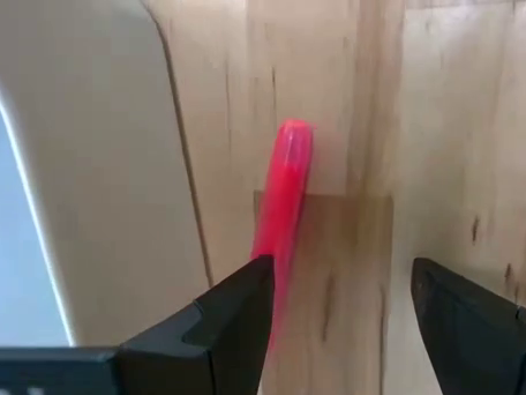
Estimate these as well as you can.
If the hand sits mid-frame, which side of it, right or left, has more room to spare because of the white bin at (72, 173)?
right

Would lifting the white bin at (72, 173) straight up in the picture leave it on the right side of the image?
no

